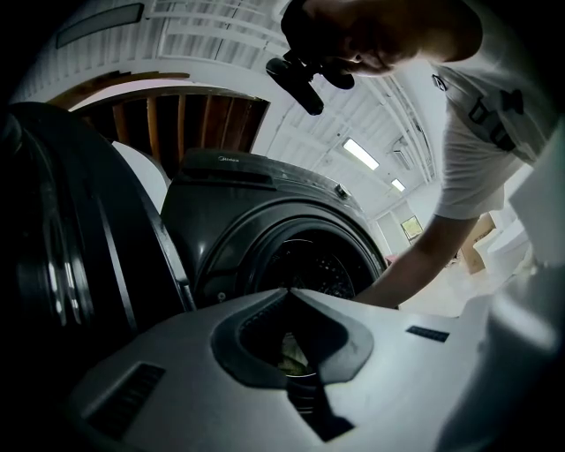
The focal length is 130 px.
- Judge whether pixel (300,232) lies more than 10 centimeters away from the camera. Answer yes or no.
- yes
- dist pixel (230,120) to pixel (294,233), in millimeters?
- They're about 1829 millimeters apart.
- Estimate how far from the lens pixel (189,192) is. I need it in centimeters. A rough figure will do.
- Its depth is about 19 centimeters.
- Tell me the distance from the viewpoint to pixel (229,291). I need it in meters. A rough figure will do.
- 0.16 meters, roughly.
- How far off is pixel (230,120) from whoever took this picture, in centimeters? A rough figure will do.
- The depth is 132 centimeters.
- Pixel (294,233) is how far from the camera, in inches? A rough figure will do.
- Its depth is about 10 inches.
